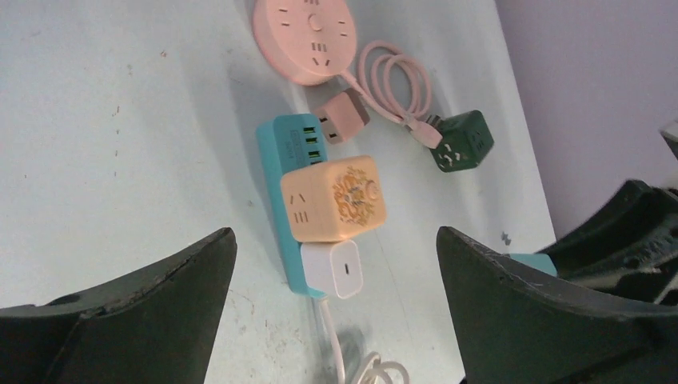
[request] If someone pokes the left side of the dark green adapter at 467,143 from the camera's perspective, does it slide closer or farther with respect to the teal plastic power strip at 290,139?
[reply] Farther.
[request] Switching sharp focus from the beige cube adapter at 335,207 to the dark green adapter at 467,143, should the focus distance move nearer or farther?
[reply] Farther.
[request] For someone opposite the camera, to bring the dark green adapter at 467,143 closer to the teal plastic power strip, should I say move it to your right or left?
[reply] Right.
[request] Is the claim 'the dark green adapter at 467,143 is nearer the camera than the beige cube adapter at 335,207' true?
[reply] No.
